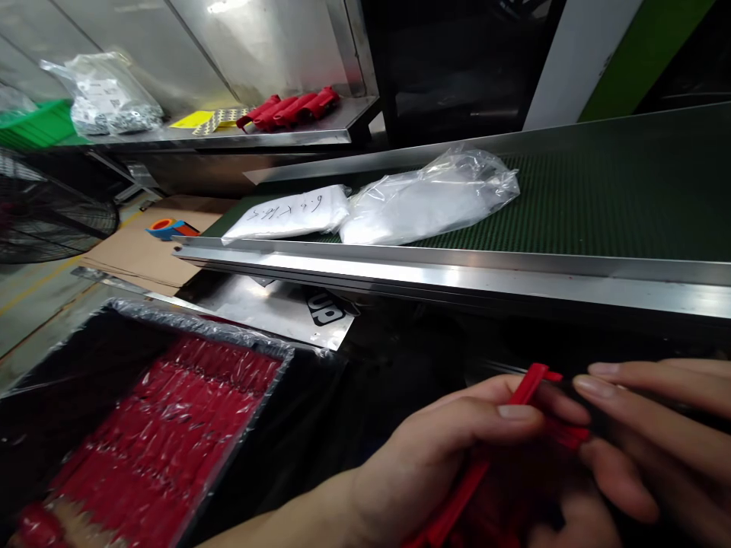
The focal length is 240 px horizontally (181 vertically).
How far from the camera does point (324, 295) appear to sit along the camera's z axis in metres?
0.637

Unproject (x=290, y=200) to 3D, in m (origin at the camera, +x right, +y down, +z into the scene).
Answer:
(-0.151, -0.199, 0.512)

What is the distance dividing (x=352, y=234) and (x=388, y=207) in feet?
0.277

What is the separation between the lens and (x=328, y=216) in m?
0.419

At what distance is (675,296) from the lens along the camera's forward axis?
18.3cm

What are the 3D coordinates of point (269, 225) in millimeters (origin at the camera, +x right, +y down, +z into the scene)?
(-168, -115, 446)

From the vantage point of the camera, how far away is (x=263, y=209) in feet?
1.657

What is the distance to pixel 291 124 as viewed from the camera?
0.416 m

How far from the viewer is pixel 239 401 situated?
547mm

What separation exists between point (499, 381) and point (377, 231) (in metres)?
0.286

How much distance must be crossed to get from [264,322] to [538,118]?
80.1 cm

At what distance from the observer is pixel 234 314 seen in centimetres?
69.1

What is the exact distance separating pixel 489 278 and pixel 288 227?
336mm

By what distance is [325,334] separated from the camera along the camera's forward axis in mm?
579

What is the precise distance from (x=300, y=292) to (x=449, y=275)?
488mm

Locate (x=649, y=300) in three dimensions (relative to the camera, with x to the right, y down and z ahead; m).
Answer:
(0.243, 0.030, 0.188)

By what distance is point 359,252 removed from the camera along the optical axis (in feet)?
1.139
